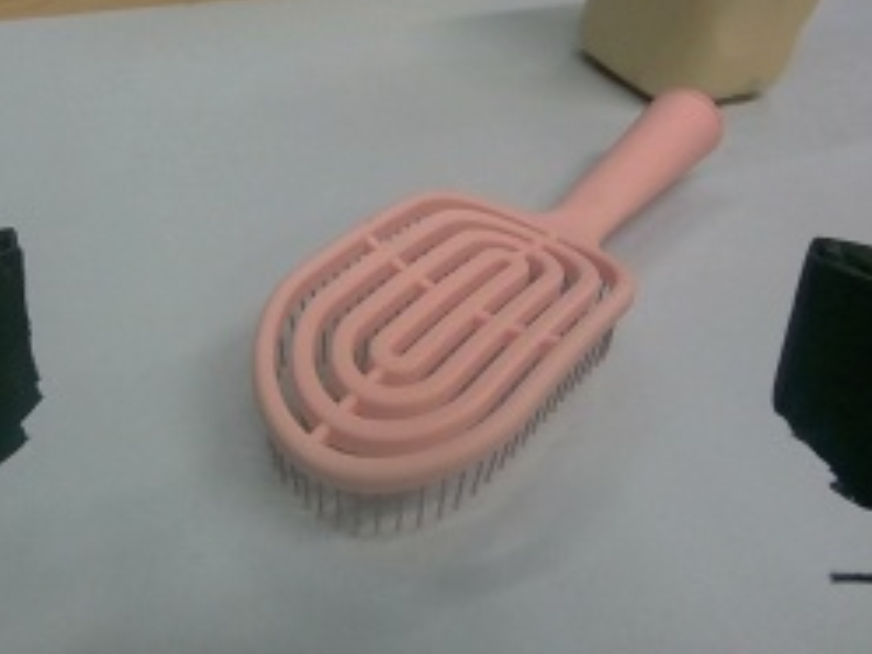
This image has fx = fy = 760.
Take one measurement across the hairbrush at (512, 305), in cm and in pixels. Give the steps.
Actual size: about 7.0 cm
Endpoints: (406, 199), (580, 373)
Size in the image = sqrt((580 - 406)^2 + (373 - 199)^2) = 246 px
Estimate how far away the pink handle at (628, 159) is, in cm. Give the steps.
Actual size: about 2.3 cm
Endpoints: (612, 143), (659, 190)
Size in the image = sqrt((659 - 612)^2 + (190 - 143)^2) = 66 px
Depth = focal length * actual size / size in the image = 760 * 2.3 / 66 = 26.5 cm
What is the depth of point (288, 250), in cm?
26.4
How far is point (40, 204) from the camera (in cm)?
27.4
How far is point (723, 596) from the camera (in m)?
0.18
